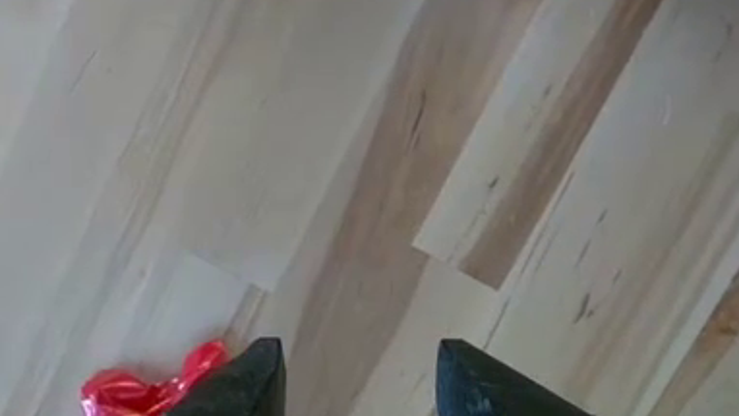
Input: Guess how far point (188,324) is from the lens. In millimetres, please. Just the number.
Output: 277
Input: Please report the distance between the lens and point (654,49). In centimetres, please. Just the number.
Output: 28
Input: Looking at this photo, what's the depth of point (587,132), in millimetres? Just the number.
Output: 282
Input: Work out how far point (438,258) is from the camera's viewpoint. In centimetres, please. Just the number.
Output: 28
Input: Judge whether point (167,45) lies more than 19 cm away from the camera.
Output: yes
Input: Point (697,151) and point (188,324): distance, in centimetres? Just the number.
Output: 24
